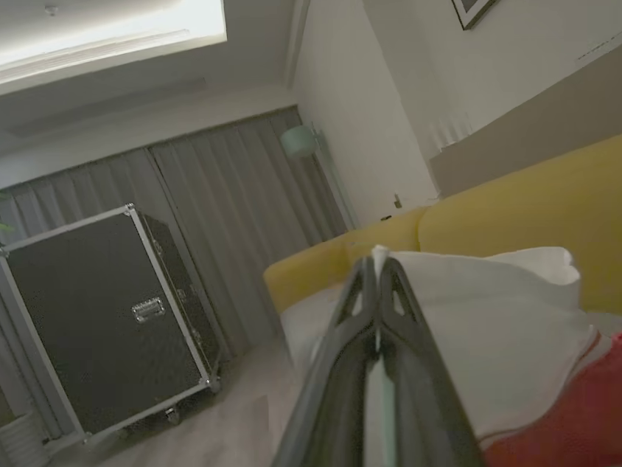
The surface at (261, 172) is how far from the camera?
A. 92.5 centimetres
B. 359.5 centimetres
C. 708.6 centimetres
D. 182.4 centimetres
B
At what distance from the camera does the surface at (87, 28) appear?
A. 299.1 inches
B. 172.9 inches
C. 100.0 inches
C
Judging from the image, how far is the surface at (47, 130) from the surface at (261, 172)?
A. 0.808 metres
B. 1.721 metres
B
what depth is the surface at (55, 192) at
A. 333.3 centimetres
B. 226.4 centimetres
A
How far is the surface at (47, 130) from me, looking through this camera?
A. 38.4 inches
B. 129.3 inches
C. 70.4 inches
B
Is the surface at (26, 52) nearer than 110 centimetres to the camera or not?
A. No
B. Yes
A
